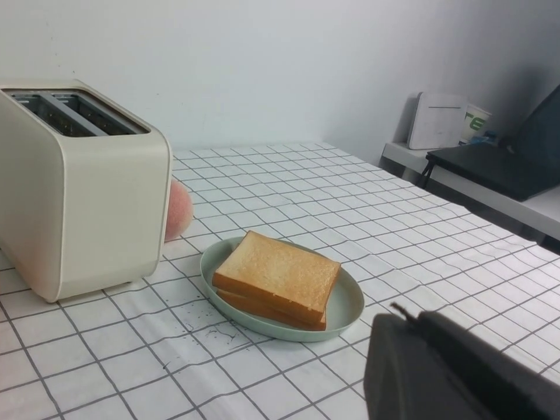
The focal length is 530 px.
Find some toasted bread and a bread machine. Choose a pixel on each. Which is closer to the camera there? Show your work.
Toasted bread: pixel (273, 273), depth ≈ 55.6 cm
Bread machine: pixel (68, 185), depth ≈ 43.5 cm
Depths: 43.5 < 55.6
Closer to the camera: bread machine
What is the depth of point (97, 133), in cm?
48.3
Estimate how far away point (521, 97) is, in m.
1.743
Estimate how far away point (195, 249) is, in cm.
65.6
